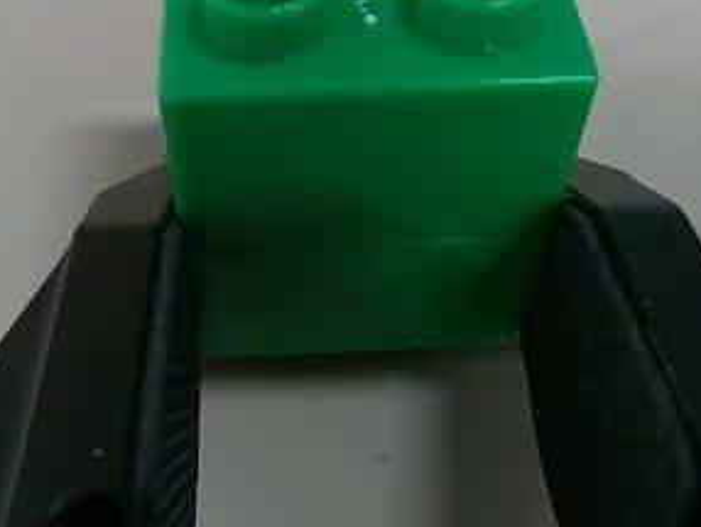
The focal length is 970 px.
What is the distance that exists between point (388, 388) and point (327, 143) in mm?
27

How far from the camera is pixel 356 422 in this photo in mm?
91

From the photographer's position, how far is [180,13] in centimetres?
7.9

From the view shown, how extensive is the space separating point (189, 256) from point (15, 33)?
5.3cm

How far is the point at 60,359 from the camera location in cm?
6.7

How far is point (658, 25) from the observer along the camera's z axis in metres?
0.117

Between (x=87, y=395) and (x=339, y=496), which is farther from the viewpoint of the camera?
(x=339, y=496)

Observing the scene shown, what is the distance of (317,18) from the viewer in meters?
0.076

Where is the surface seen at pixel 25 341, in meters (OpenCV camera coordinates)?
(-0.024, 0.006, 0.072)

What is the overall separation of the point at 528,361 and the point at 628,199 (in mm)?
22

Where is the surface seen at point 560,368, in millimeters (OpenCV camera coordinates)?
(18, 9, 88)

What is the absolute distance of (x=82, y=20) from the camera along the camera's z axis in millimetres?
119

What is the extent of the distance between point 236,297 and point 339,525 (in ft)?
0.073

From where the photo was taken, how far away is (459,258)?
0.292 ft

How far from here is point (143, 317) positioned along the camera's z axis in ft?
0.230

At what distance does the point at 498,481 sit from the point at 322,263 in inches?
0.97

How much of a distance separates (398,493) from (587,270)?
27 mm

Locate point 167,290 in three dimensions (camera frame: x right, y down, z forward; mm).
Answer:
(-14, 2, 75)

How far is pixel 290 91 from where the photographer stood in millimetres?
74
